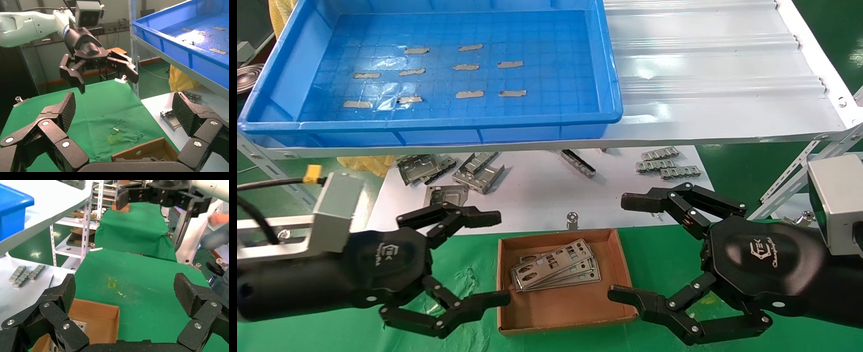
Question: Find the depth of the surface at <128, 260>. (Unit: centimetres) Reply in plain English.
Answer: Around 80.7 centimeters.

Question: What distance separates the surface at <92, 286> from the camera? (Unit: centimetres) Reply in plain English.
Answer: Its depth is about 60.9 centimeters.

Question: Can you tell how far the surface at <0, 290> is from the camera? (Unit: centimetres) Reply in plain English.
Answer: The camera is 64.7 centimeters from the surface at <0, 290>.

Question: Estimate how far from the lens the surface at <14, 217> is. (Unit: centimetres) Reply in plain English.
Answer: About 25.6 centimeters from the camera.

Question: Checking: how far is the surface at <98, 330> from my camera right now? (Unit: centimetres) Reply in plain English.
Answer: The camera is 45.2 centimeters from the surface at <98, 330>.

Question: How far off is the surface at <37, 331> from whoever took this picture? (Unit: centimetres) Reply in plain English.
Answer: Maybe 9.9 centimeters.

